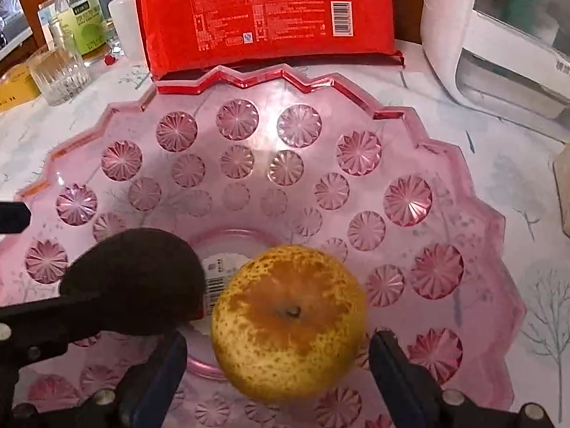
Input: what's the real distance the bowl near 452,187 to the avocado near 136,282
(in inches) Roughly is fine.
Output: Approximately 6 in
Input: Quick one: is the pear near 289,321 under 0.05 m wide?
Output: Nope
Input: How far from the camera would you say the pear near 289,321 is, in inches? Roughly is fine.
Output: Approximately 4 in
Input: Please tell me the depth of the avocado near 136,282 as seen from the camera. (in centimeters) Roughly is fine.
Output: Approximately 13 cm
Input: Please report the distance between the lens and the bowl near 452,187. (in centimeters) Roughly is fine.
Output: Approximately 14 cm
